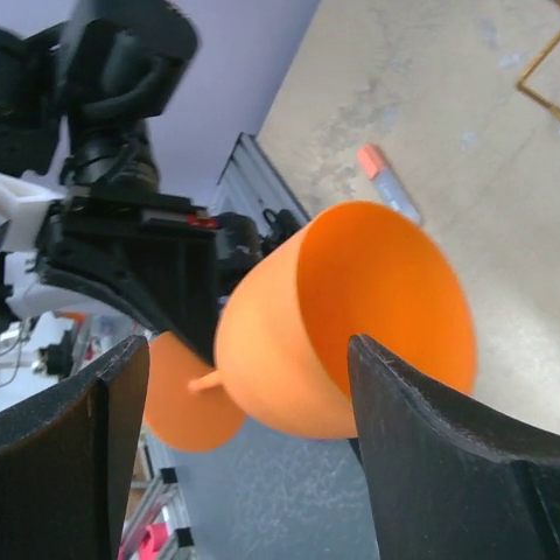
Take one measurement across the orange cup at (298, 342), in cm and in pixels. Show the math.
Real size ≈ 7.1 cm
Endpoints: (266, 258), (336, 438)
Size in the image = √((336 − 266)² + (438 − 258)²) = 193 px
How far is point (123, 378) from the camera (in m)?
0.118
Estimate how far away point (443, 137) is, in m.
0.467
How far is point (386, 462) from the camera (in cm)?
10.7
